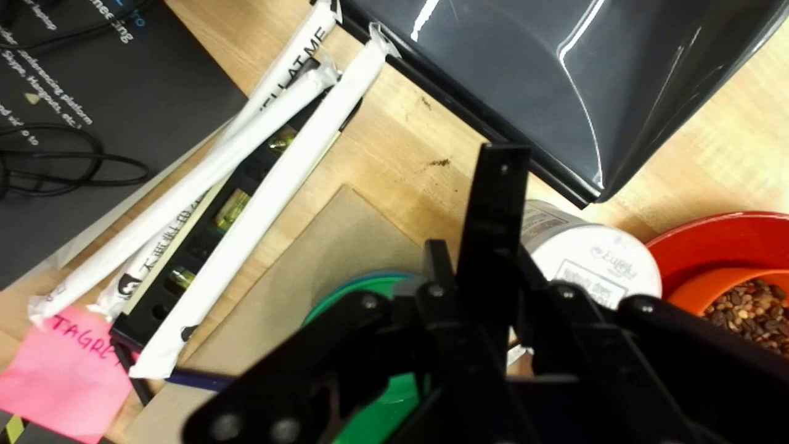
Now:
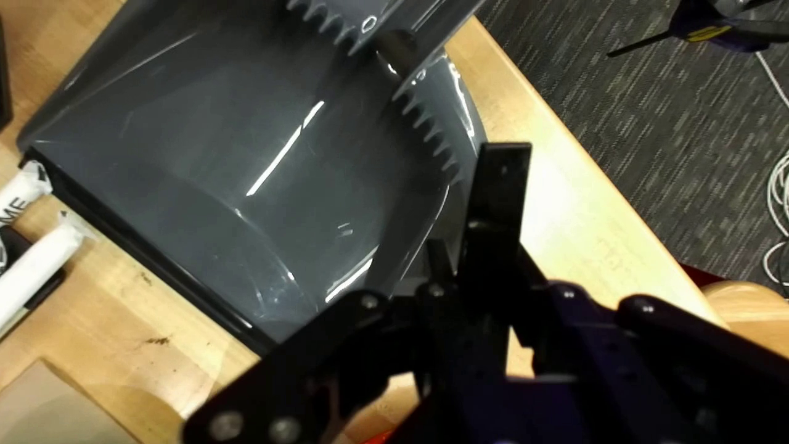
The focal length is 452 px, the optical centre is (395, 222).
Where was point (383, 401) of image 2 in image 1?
[649, 210]
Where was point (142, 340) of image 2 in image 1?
[426, 162]
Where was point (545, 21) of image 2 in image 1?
out of view
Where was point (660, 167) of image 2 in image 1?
out of view
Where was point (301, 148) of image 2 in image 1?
out of view
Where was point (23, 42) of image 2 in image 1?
out of view
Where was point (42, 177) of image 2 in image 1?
[333, 8]
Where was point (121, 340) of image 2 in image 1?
[408, 164]
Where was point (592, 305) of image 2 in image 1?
on the gripper
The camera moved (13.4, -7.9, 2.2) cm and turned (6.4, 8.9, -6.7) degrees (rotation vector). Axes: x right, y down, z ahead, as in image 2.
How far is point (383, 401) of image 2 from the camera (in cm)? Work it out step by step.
Match in image 1: (649, 210)
Lens distortion: small
With the camera's turn undone = (649, 210) rotated by (-6.4, -8.9, 6.7) degrees = (562, 284)
Parallax in x = 562 - 383 = 179 px
Pixels from centre = 562 - 395 = 167 px
Depth = (focal length * move right - pixels from centre * move ahead) / parallax = (452 * 13.4 - 167 * 2.2) / 179 = (6056.8 - 367.4) / 179 = 5689.4 / 179 = 31.8 cm
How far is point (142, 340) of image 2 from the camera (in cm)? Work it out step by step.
Match in image 1: (426, 162)
Lens distortion: small
With the camera's turn undone = (426, 162) rotated by (-6.4, -8.9, 6.7) degrees = (360, 213)
Parallax in x = 360 - 142 = 218 px
Pixels from centre = 360 - 395 = -35 px
Depth = (focal length * move right - pixels from centre * move ahead) / parallax = (452 * 13.4 - (-35) * 2.2) / 218 = (6056.8 - (-77)) / 218 = 6133.8 / 218 = 28.1 cm
